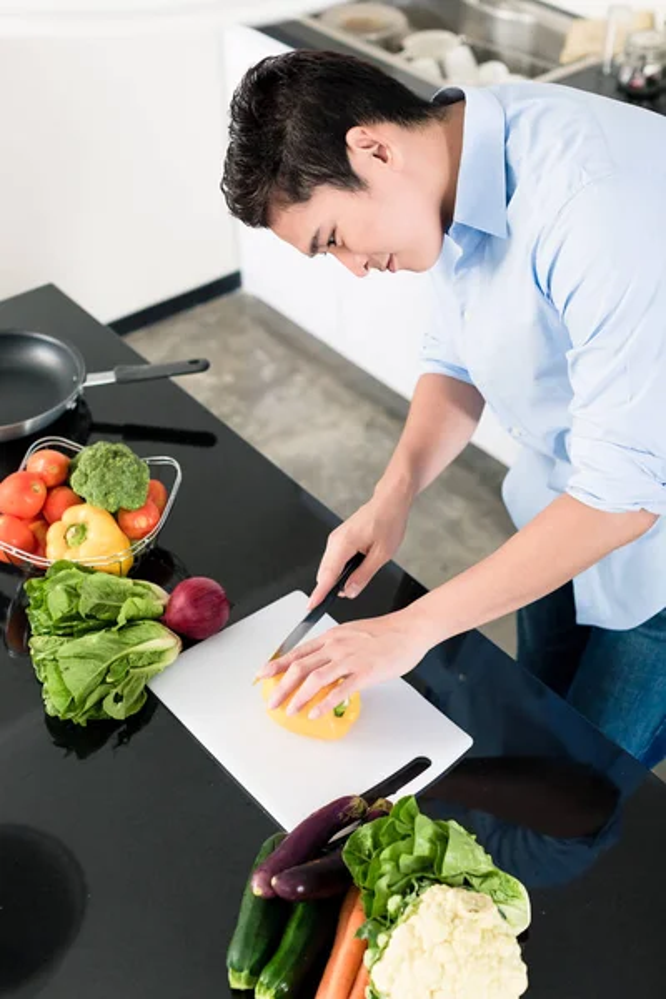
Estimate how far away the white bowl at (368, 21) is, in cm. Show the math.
Opposite edges: (319, 14), (410, 32)
Actual span ≈ 27.3 cm
Apparent span = √((410 − 319)² + (32 − 14)²) = 93 px
Focal length ≈ 1060 px
Distance from the camera = focal length × actual span / apparent span = 1060 × 27.3 / 93 = 311.2 cm
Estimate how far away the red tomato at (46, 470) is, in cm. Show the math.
Opposite edges: (30, 455), (64, 483)
Actual span ≈ 6.5 cm
Apparent span = √((64 − 30)² + (483 − 455)²) = 44 px
Distance from the camera = focal length × actual span / apparent span = 1060 × 6.5 / 44 = 156.6 cm
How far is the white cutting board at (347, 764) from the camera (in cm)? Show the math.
Opposite edges: (240, 620), (414, 794)
Actual span ≈ 30.5 cm
Apparent span = √((414 − 240)² + (794 − 620)²) = 246 px
Distance from the camera = focal length × actual span / apparent span = 1060 × 30.5 / 246 = 131.4 cm
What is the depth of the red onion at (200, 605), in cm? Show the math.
Opposite edges: (164, 610), (229, 610)
Actual span ≈ 8.6 cm
Apparent span = 229 − 164 = 65 px
Distance from the camera = focal length × actual span / apparent span = 1060 × 8.6 / 65 = 140.2 cm
